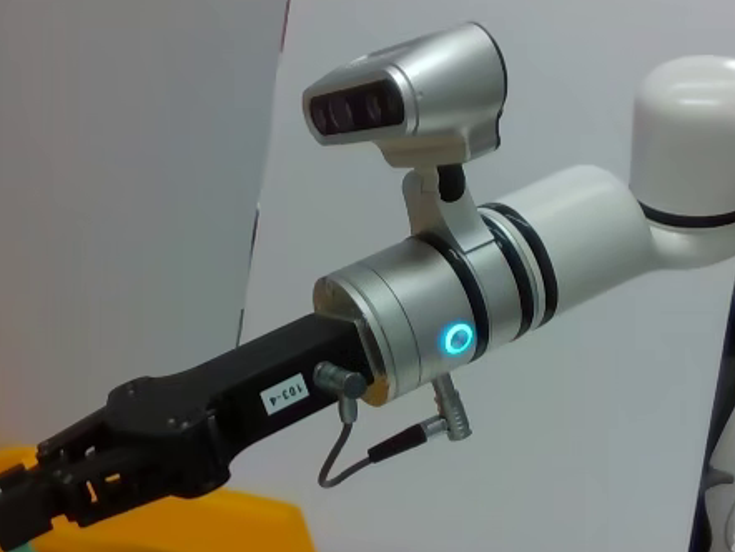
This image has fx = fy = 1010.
### camera to point 49,216 distance pls
Round it. Reply in plain English.
Point 49,216 has a depth from the camera of 62 cm.

### How far apart are point 49,216 and point 579,473 in real space, point to point? Round it. Reply in plain English.
A straight line from point 49,216 to point 579,473 would be 47 cm long.

### Which is more close to camera, point 182,527 or point 308,260? Reply in plain English.
From the camera's viewpoint, the closer of point 182,527 and point 308,260 is point 182,527.

### Which one is farther, camera-wise: point 579,473 or point 263,394? Reply in plain English.
Checking point 579,473 against point 263,394, the farther from the camera turns out to be point 579,473.

### Quick one: depth of point 172,82? Round it. Reply in plain English.
Looking through the camera, point 172,82 is about 73 cm away.

### Camera-to-point 729,476 range? Round it. Reply in plain English.
The estimated depth of point 729,476 from the camera is 255 cm.

